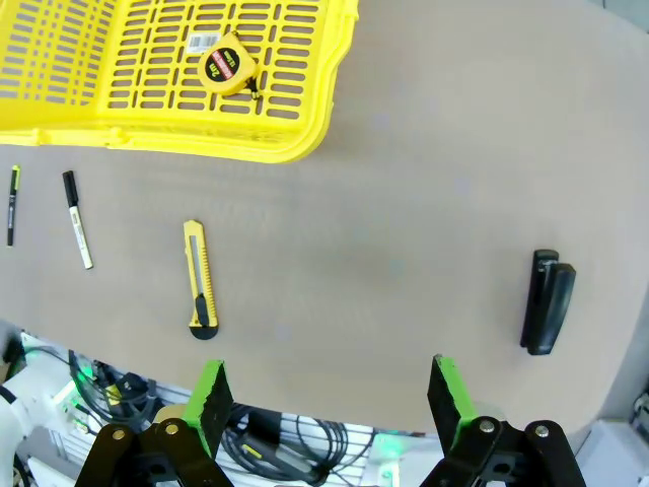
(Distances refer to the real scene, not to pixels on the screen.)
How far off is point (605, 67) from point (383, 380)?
487mm

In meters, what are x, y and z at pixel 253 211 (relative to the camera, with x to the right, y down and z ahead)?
(-0.079, -0.047, 0.397)

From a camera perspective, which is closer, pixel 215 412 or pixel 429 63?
pixel 215 412

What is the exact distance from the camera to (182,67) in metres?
0.36

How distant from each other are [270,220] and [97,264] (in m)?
0.25

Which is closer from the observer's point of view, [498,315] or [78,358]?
[498,315]

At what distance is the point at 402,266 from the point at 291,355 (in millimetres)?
168

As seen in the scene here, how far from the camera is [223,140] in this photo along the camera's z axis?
198mm

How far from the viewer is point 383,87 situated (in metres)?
0.36

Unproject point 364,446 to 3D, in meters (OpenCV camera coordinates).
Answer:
(0.072, 0.355, 0.616)

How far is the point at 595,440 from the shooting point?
50.49 inches

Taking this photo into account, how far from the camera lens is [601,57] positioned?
1.033 ft

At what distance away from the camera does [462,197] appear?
14.67 inches

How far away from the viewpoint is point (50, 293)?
452 mm

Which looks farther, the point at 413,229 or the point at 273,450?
the point at 273,450

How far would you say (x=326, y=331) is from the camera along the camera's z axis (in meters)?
0.42

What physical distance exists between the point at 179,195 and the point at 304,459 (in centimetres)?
50.0

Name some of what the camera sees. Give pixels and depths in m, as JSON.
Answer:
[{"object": "stapler", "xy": [546, 299], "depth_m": 0.347}, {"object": "yellow-and-black tape measure", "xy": [230, 66], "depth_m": 0.338}]
